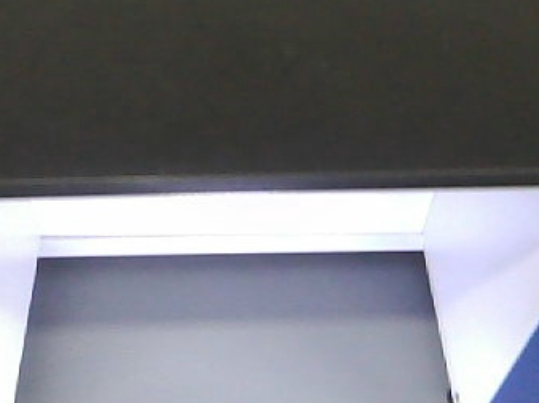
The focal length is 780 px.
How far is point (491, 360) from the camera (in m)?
1.079
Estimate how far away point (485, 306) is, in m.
1.079
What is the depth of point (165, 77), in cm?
71.9
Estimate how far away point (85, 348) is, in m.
1.377
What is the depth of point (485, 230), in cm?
107.9
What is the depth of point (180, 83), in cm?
71.3
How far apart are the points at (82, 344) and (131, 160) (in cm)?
82.5
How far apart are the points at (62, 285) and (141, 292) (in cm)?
14.6
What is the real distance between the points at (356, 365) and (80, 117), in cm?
84.6
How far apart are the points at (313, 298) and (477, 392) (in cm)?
36.7
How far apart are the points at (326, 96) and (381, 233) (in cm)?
73.6
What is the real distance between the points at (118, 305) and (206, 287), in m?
0.162
